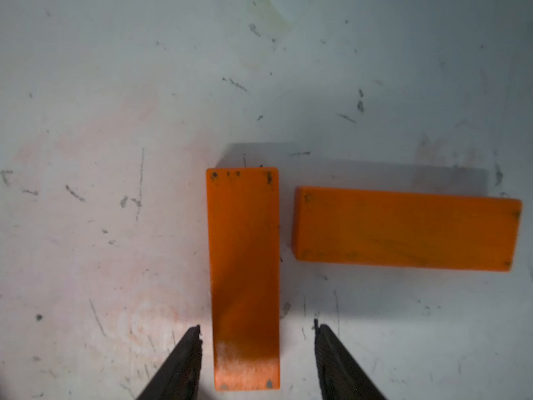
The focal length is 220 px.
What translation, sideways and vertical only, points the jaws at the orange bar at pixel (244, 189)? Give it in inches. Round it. 0 in left; 2 in up
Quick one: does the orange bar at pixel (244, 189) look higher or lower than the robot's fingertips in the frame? higher
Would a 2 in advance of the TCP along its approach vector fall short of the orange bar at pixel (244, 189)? no
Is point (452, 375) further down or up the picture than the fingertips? down
